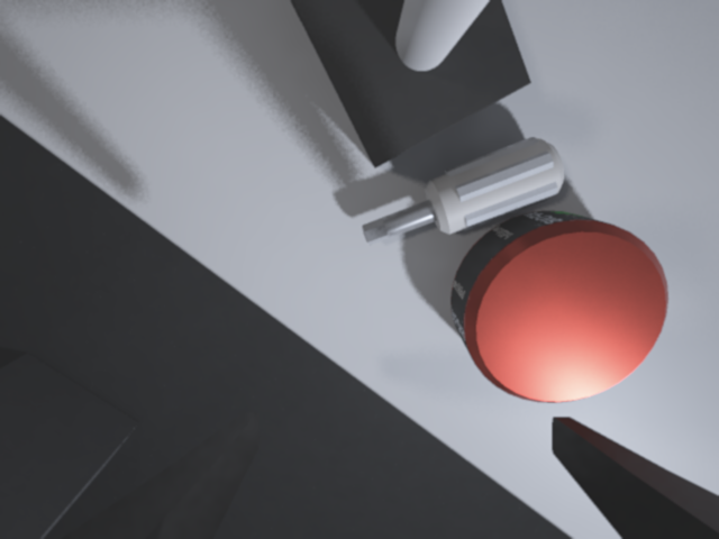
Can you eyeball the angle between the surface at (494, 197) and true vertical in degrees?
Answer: 82 degrees
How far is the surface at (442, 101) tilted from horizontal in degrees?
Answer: 0 degrees
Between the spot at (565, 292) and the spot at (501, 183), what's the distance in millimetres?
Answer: 51mm
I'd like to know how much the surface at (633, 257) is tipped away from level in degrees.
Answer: 0 degrees
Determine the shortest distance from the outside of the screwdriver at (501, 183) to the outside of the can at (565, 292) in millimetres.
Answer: 5mm
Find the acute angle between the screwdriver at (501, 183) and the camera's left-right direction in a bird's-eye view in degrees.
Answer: 21 degrees
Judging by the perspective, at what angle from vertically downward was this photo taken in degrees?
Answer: 17 degrees
